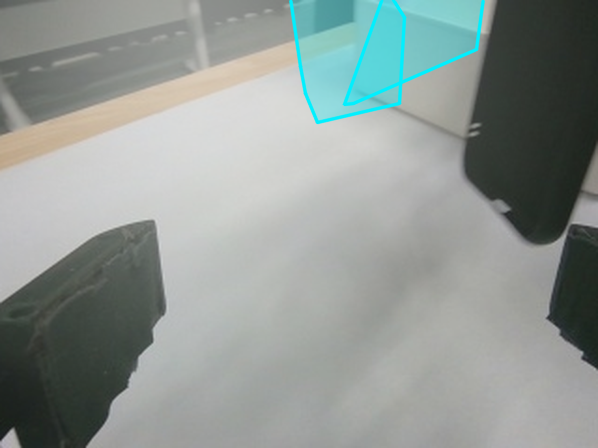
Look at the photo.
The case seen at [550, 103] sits 0.142 m from the camera.
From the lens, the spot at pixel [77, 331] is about 0.066 m away.
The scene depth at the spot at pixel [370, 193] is 0.314 m.
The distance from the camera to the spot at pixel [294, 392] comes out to 0.204 m.
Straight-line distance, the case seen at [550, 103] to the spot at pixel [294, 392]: 0.171 m.
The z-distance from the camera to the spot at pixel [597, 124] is 0.129 m.
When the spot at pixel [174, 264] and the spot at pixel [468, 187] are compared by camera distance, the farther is the spot at pixel [468, 187].
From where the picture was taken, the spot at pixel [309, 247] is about 0.274 m away.
